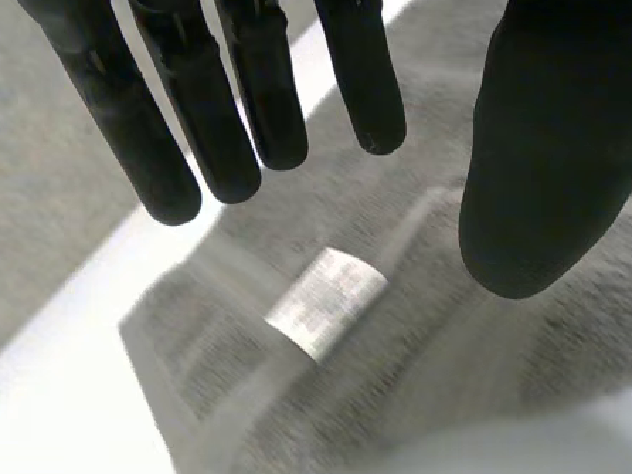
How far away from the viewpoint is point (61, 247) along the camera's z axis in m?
0.67

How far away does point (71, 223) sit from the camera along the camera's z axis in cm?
66.7

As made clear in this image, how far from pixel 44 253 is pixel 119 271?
129 millimetres

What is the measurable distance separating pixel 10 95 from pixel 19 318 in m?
0.26

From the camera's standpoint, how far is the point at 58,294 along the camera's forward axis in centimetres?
66.3

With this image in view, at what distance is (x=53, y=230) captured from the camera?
0.66 meters

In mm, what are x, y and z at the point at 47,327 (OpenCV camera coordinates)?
(-295, 99, 620)

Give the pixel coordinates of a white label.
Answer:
(325, 301)

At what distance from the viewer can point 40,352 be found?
58.6cm

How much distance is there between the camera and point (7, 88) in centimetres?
60.8

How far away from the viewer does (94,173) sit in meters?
0.67

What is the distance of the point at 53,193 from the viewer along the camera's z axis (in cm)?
65.1

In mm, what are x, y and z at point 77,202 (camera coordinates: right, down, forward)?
(-280, -41, 664)
